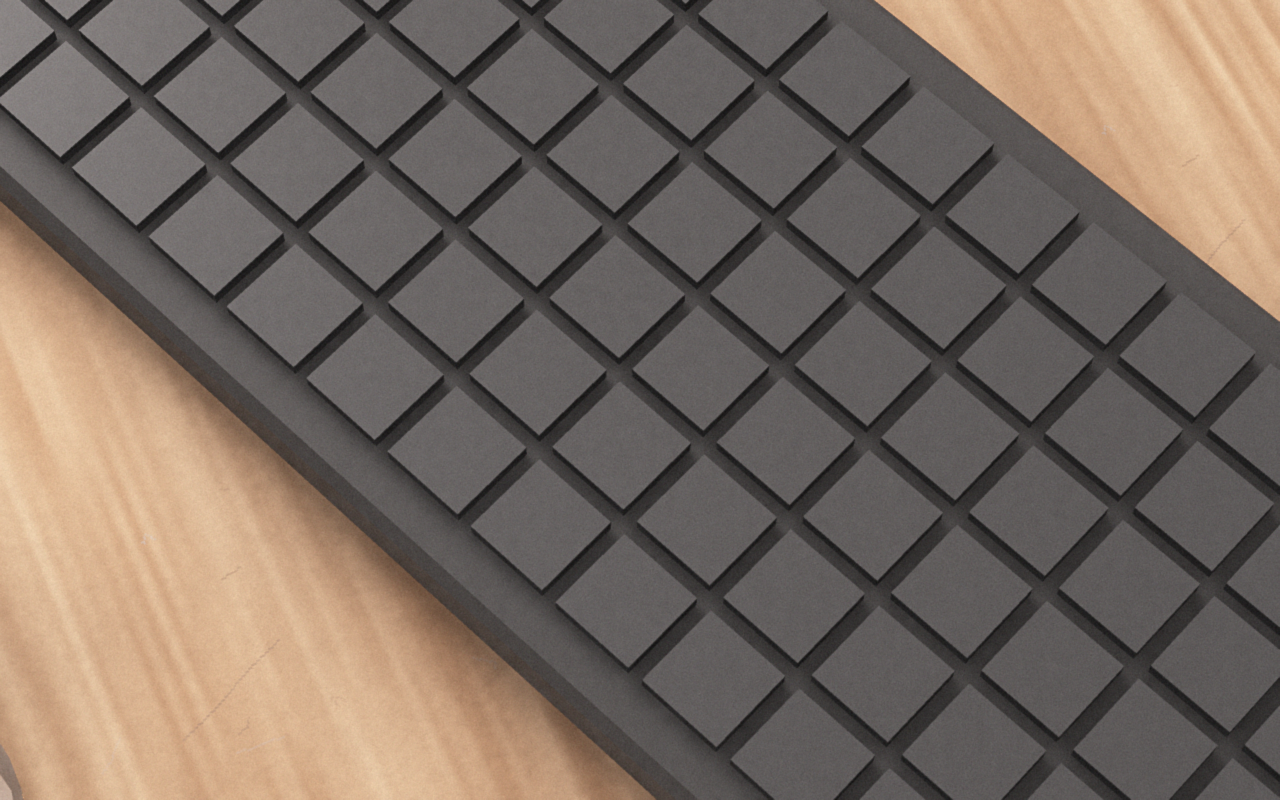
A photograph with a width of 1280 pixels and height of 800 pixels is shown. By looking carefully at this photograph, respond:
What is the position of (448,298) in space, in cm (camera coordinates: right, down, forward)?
(-3.2, -1.7, 50.8)

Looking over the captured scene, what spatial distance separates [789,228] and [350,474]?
8.5 cm

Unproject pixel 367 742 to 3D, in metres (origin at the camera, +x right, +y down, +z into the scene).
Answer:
(-0.044, 0.056, 0.496)

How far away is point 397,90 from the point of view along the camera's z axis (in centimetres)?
52.4

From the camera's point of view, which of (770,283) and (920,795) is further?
(770,283)

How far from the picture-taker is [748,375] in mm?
503

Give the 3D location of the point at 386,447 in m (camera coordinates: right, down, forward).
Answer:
(-0.042, 0.008, 0.501)

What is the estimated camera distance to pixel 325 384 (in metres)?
0.50

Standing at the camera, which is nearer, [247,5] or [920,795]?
[920,795]

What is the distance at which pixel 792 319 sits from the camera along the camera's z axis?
50.7cm

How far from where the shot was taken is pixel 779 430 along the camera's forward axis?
49.9 centimetres

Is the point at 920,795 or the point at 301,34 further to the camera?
the point at 301,34

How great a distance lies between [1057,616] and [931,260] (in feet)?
0.21

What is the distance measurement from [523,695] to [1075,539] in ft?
0.31

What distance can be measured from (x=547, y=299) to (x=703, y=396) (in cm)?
3.2

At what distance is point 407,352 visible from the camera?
504 millimetres

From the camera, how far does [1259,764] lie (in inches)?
18.86

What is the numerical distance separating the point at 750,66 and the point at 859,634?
0.11 m

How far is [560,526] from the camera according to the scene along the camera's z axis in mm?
492

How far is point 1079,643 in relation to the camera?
0.48 m

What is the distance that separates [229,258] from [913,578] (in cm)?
12.6
